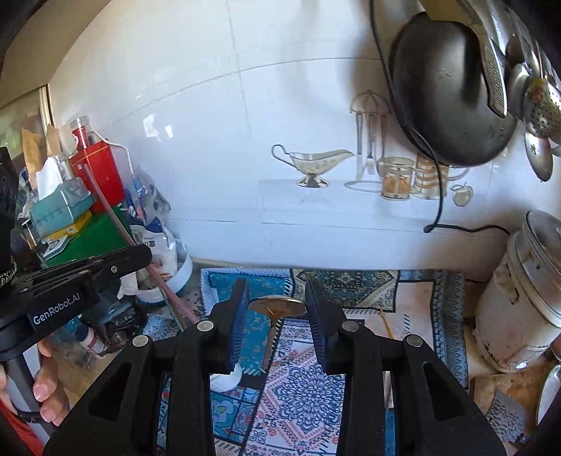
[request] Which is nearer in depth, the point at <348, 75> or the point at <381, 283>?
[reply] The point at <348, 75>.
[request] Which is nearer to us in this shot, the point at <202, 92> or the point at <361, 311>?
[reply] The point at <202, 92>.
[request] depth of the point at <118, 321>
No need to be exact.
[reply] 0.39 metres.
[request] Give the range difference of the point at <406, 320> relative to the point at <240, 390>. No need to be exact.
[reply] 0.06 metres.
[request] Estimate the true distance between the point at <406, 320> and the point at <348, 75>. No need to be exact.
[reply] 0.47 metres.
